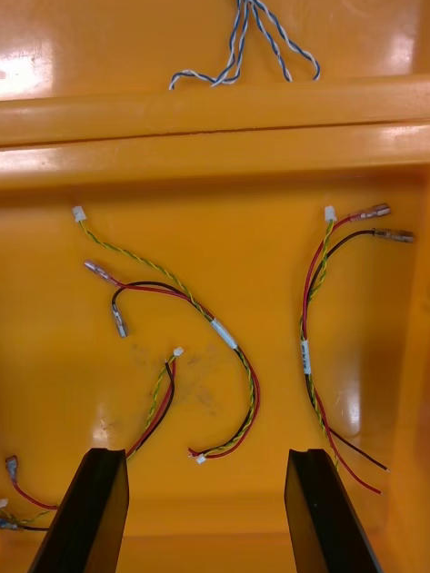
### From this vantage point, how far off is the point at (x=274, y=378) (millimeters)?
238 millimeters

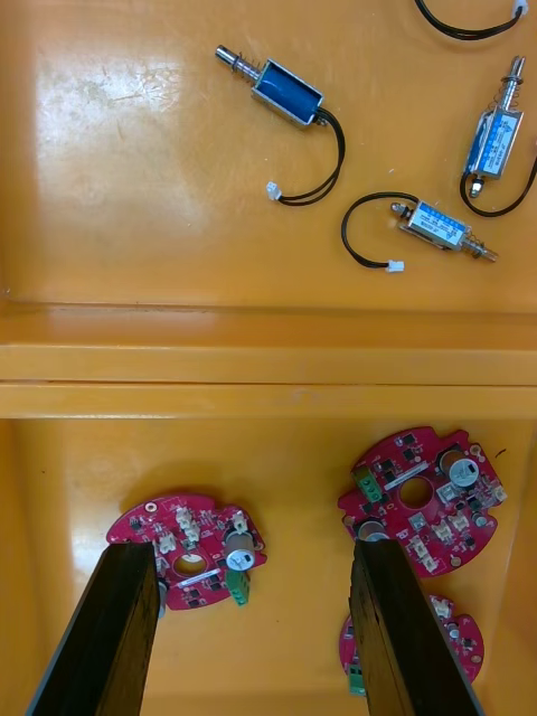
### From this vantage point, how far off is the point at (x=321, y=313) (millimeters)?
233 millimeters

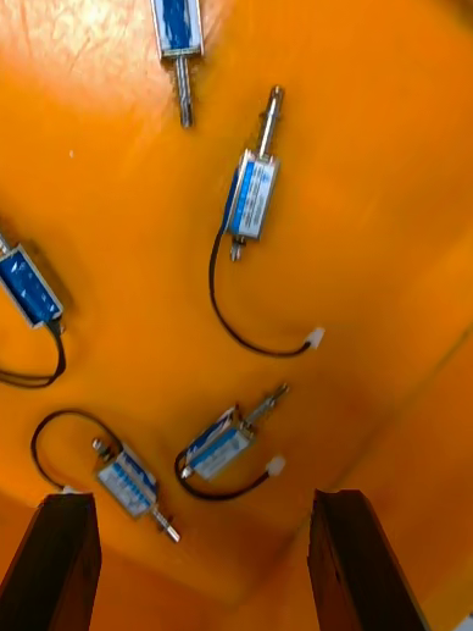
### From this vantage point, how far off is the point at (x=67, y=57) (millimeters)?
159 millimeters

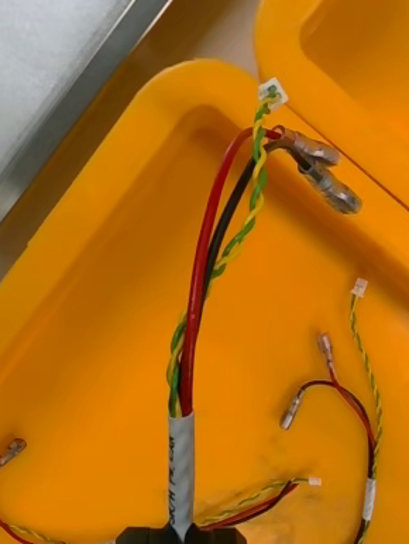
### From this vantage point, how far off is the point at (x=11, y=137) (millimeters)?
246 millimeters

